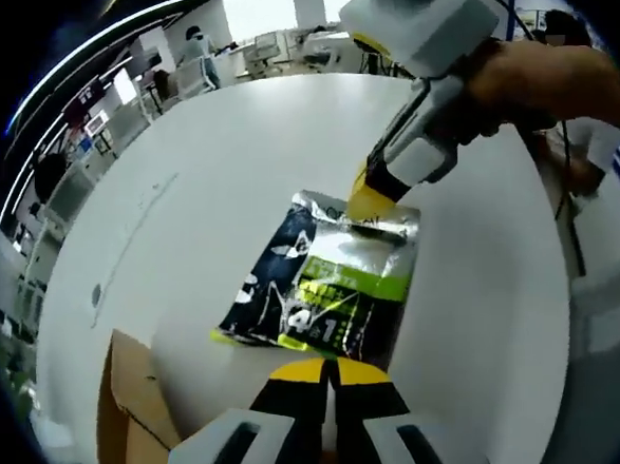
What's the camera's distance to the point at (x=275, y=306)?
0.16 m from the camera.
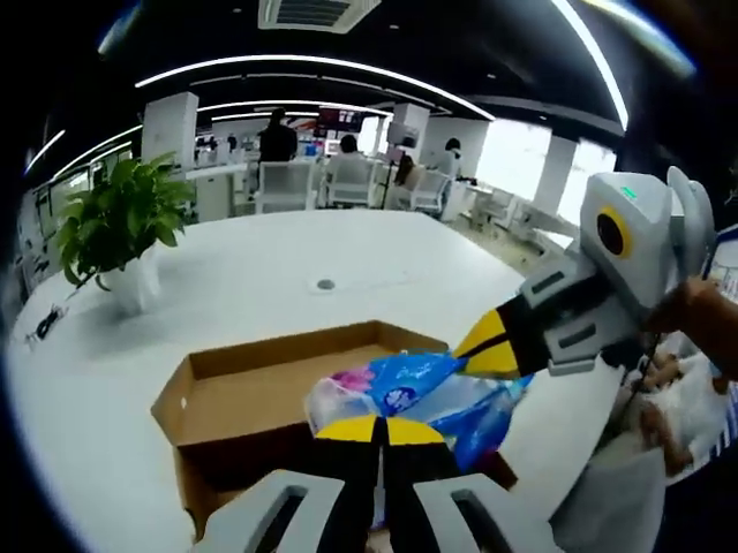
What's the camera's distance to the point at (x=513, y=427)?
0.30 m from the camera.
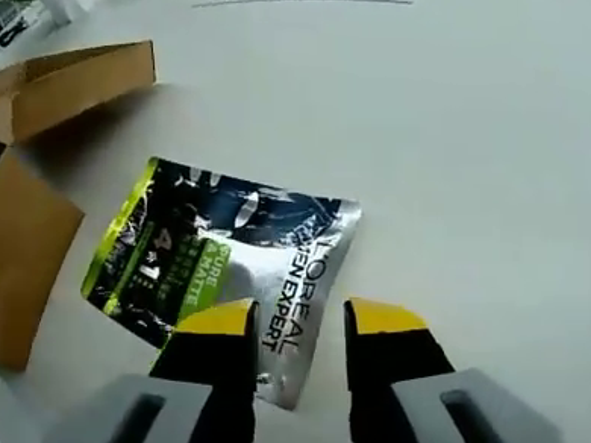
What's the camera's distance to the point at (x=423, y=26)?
0.25 m from the camera.
